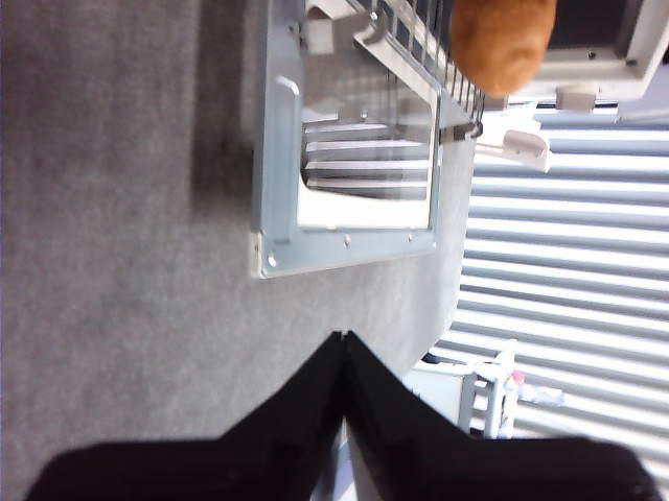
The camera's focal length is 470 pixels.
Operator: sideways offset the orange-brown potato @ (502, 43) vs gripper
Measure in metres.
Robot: right by 0.087 metres
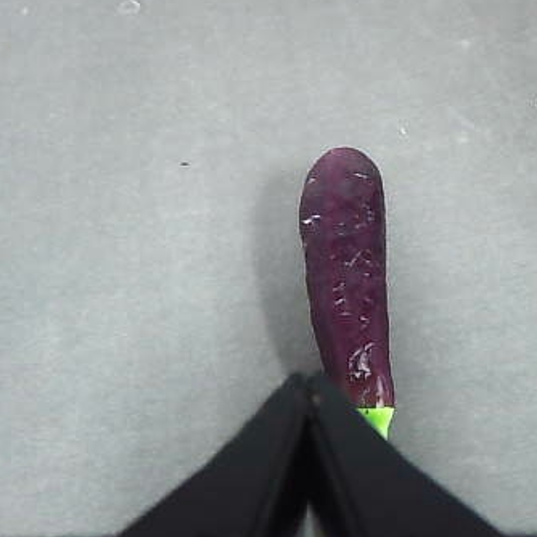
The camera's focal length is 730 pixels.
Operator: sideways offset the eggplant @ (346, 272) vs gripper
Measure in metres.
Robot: right by 0.017 metres
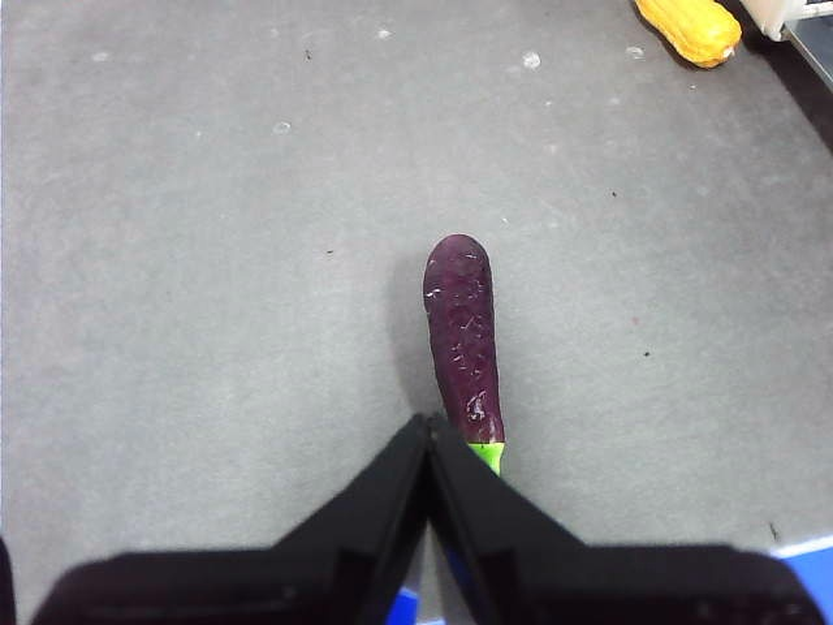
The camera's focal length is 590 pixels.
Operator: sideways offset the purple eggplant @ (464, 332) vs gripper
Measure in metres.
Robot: right by 0.021 metres
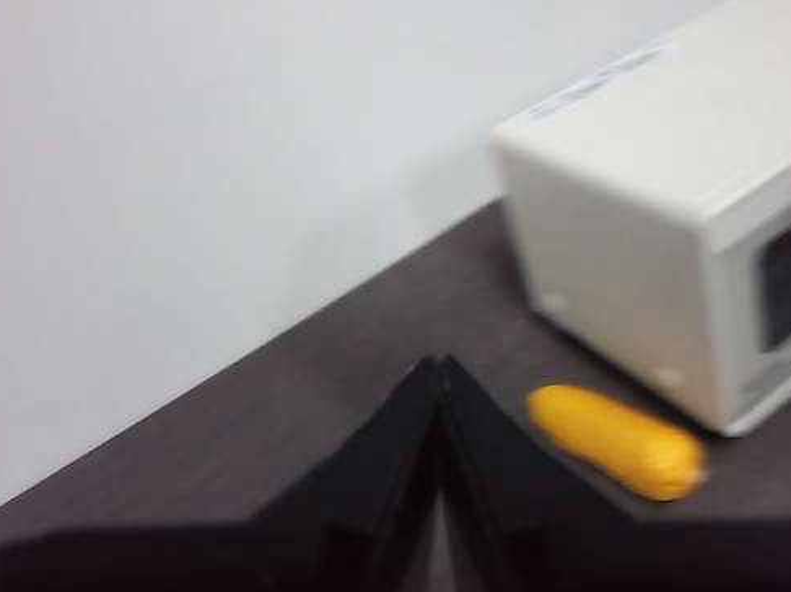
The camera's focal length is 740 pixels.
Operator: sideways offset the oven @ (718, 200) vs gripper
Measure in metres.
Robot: right by 0.160 metres
